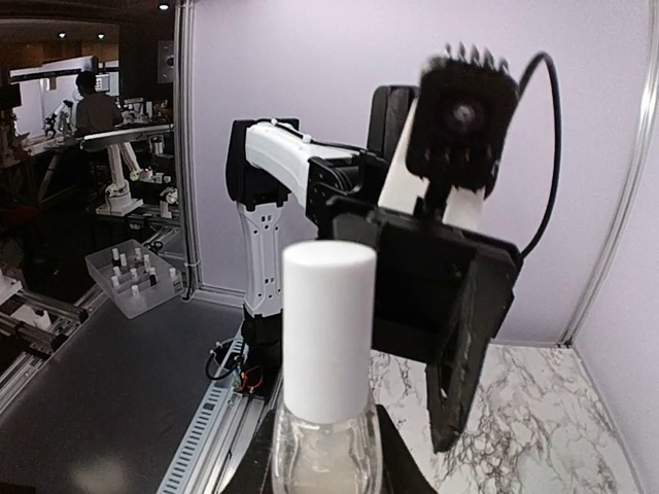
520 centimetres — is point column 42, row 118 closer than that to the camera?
yes
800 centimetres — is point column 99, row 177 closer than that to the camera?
yes
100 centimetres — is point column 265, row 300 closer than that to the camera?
yes
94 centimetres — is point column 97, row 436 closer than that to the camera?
yes
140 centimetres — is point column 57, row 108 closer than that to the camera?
no
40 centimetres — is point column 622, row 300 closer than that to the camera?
no
